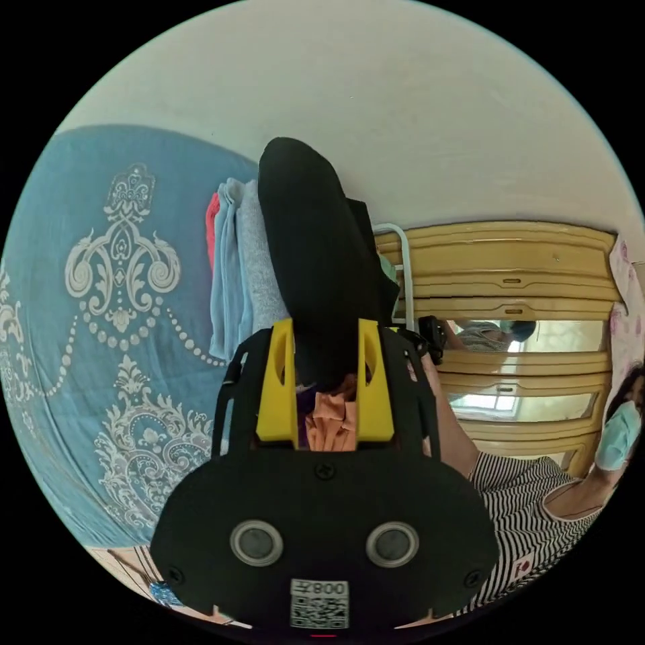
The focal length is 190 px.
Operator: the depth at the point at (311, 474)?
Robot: approximately 4.6cm
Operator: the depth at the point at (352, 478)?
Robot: approximately 4.5cm
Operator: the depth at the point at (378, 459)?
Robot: approximately 4.9cm
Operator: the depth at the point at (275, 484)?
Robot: approximately 4.3cm
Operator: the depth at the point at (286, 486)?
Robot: approximately 4.3cm
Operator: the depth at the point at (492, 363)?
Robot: approximately 53.9cm
